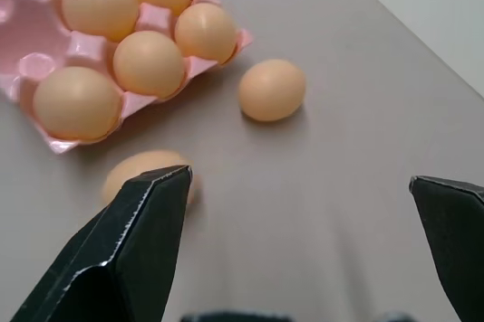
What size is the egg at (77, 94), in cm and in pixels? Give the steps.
Real size ≈ 3.6 cm
Endpoints: (77, 67), (77, 139)
Apparent size = 139 - 67 = 72 px
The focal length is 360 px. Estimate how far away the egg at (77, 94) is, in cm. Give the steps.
Depth = focal length × real size / apparent size = 360 × 3.6 / 72 = 18.0 cm
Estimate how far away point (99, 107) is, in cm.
17.8
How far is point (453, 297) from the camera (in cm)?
8.1
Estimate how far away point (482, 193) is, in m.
0.074
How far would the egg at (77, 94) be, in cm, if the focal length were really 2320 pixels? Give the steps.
Depth = focal length × real size / apparent size = 2320 × 3.6 / 72 = 116.0 cm
